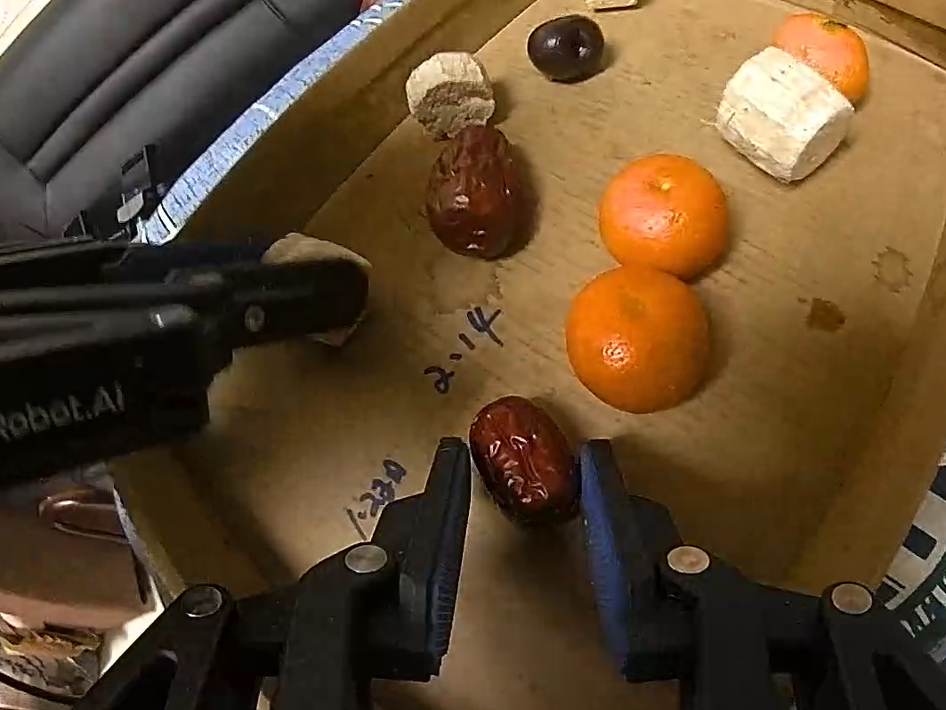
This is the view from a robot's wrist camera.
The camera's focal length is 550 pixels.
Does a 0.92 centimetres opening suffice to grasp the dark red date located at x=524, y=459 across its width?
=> no
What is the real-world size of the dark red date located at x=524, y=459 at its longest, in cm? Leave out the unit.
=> 3.1
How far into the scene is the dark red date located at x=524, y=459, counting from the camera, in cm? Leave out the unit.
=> 11.7
